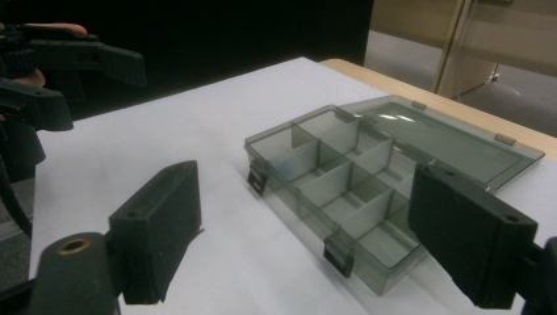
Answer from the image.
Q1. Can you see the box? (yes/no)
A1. Yes.

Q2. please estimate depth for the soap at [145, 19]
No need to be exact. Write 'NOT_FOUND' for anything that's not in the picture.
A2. NOT_FOUND

